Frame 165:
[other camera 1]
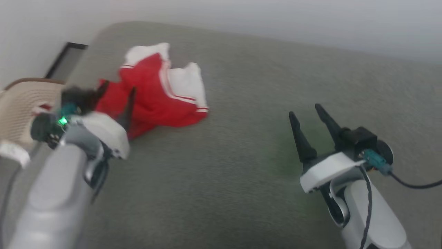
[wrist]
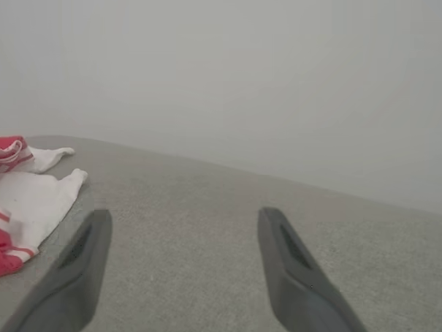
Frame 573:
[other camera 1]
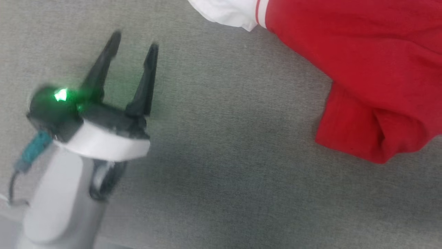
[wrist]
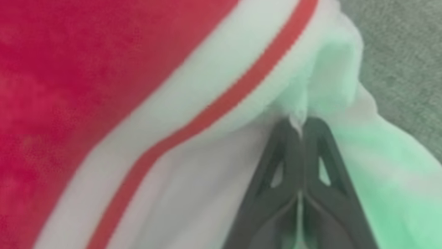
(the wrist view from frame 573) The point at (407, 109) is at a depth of 10.4 centimetres.
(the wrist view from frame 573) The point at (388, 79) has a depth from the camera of 10.3 centimetres.
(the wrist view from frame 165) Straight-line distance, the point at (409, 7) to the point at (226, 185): 25.8 centimetres.
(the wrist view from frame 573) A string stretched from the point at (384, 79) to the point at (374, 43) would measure 1.0 centimetres.
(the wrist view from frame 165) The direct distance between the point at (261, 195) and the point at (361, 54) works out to 20.7 centimetres.
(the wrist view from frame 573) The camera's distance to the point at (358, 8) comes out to 9.9 centimetres.
